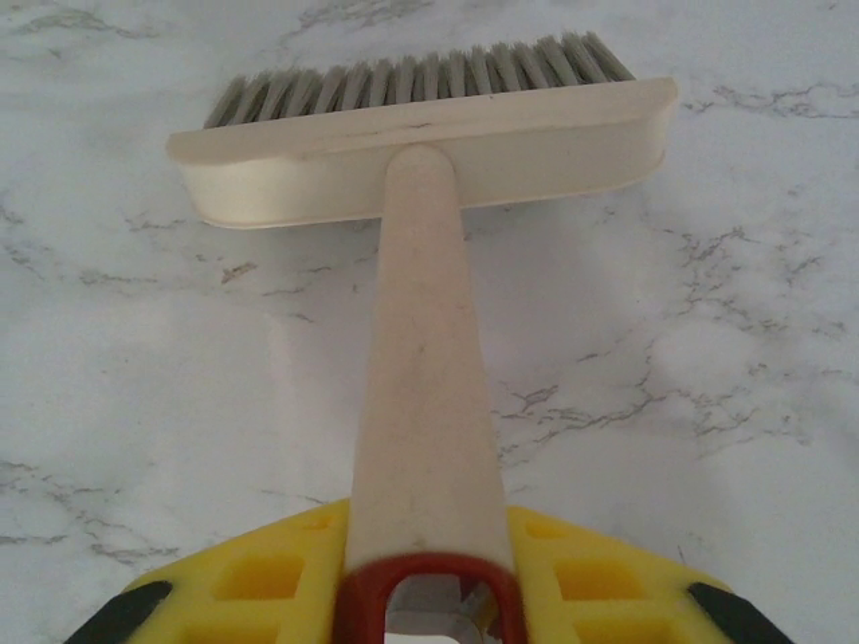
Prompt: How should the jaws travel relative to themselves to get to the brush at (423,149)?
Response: Looks like 0 inches left, 2 inches up and 3 inches forward.

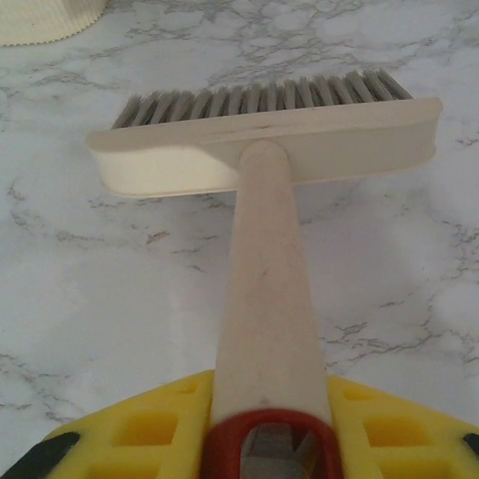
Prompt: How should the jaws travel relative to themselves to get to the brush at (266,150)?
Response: Looks like 0 inches left, 2 inches up and 3 inches forward.

